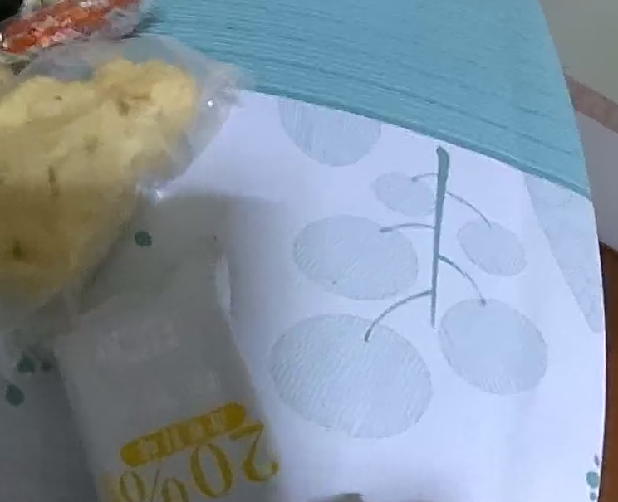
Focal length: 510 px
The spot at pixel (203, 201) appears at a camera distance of 15.0 centimeters.
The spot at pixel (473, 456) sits 12.7 centimeters from the camera.
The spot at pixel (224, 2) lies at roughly 20.0 centimeters from the camera.
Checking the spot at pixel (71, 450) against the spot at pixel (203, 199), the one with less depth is the spot at pixel (71, 450).
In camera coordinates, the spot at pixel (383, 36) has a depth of 20.2 centimeters.
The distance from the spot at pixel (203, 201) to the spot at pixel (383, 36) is 11.3 centimeters.
